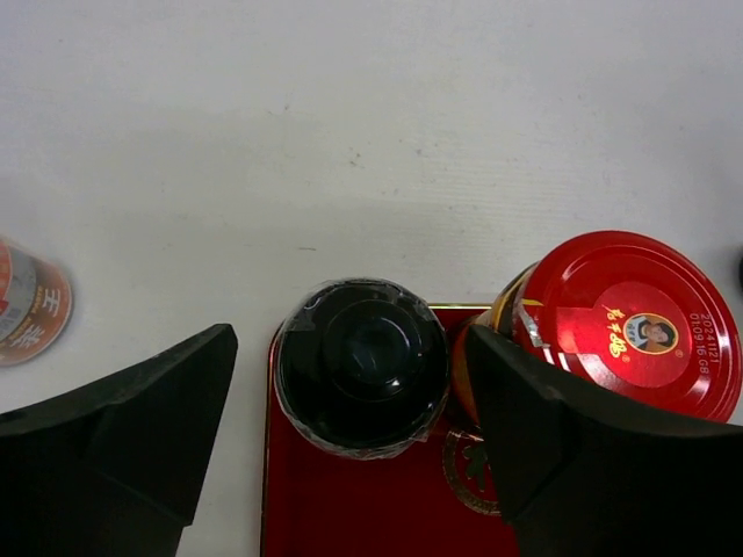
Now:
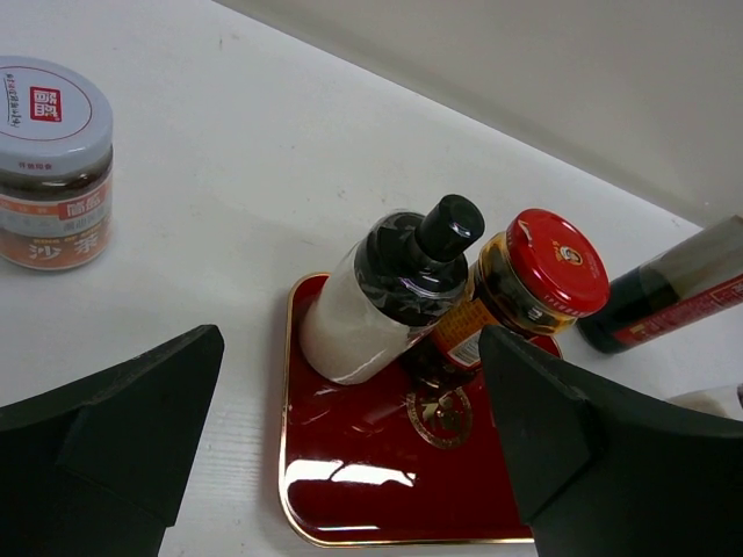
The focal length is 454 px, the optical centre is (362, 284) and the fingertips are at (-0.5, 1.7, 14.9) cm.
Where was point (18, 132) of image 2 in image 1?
out of view
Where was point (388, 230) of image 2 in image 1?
[299, 333]
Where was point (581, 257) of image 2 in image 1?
[676, 330]
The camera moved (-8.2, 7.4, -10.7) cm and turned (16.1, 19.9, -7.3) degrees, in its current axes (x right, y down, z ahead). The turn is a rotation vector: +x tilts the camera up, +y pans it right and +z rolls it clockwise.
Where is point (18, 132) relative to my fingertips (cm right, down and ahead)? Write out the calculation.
In image 1: out of view, so can't triangulate
Depth by eye ≈ 18.6 cm
Right of the camera ≈ -14.3 cm
Down from the camera ≈ -6.4 cm
From the fingertips = (right, down, depth) − fingertips = (-14.3, -6.4, 18.6) − (-0.5, 1.7, 14.9) = (-13.8, -8.1, 3.7) cm
Would closing now pinch that exact spot? no
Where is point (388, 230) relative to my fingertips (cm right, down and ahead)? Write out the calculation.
In image 1: (299, 333)
Lens distortion: small
Without the rotation = (299, 333) rotated by (-16.1, -19.9, 7.3) degrees = (93, 464)
Shift in x = 93 − 388 = -295 px
Pixels from centre = 93 − 362 = -269 px
Depth = (focal length × move right − pixels from centre × move ahead) / shift = (454 × (-8.2) − (-269) × (-10.7)) / (-295) = (-3722.8 − 2878.3) / (-295) = -6601.1 / (-295) = 22.4 cm
Right of the camera = (x − centre x) × depth / focal length = (388 − 362) × 22.4 / 454 = 1.3 cm
Down from the camera = (y − centre y) × depth / focal length = (230 − 284) × 22.4 / 454 = -2.7 cm
From the fingertips = (right, down, depth) − fingertips = (1.3, -2.7, 22.4) − (-0.5, 1.7, 14.9) = (1.8, -4.4, 7.5) cm
Would closing now pinch that exact spot? no
